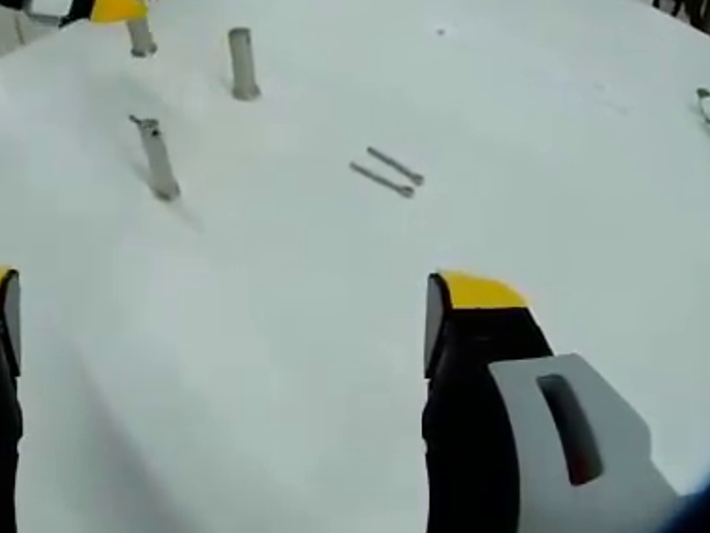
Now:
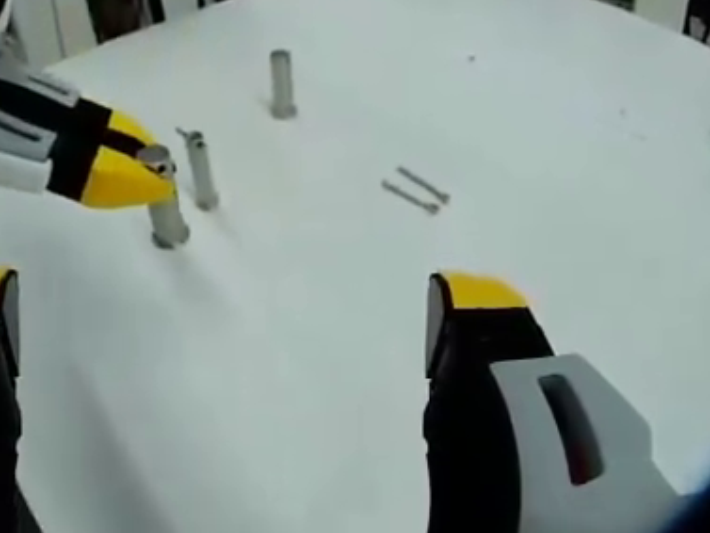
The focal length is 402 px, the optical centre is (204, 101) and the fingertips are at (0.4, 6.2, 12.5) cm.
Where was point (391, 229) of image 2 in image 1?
[362, 214]
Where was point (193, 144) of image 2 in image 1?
[147, 132]
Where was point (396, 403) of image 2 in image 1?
[380, 397]
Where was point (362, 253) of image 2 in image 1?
[333, 240]
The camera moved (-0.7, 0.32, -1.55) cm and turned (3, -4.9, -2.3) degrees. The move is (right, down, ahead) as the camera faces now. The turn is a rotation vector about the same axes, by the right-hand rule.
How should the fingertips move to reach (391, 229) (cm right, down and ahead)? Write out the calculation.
Match in image 1: (362, 214)
Lens distortion: too large to triangulate
Depth by eye ≈ 24.4 cm
Right of the camera ≈ 12.8 cm
Down from the camera ≈ 8.8 cm
Offset = (right, down, depth) − fingertips = (12.8, 8.8, 24.4) − (0.4, 6.2, 12.5) = (12.4, 2.6, 11.9) cm
Between the fingers? no
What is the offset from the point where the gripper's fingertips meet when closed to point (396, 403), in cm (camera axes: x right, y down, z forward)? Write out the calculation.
Match in image 1: (380, 397)
Lens distortion: large, but it has little effect on this depth
With the camera's turn undone = (380, 397) rotated by (-3, 4.9, 2.3) degrees = (418, 453)
Parallax in y = 453 − 403 = 50 px
Pixels from centre = 453 − 101 = 352 px
Depth = (focal length × move down − pixels from centre × move ahead) / parallax = (402 × 0.32 − 352 × (-1.55)) / 50 = (128.64 − (-545.6)) / 50 = 674.24 / 50 = 13.5 cm
Right of the camera ≈ 9.3 cm
Down from the camera ≈ 14.6 cm
Offset = (right, down, depth) − fingertips = (9.3, 14.6, 13.5) − (0.4, 6.2, 12.5) = (8.9, 8.4, 1.0) cm
Between the fingers? no
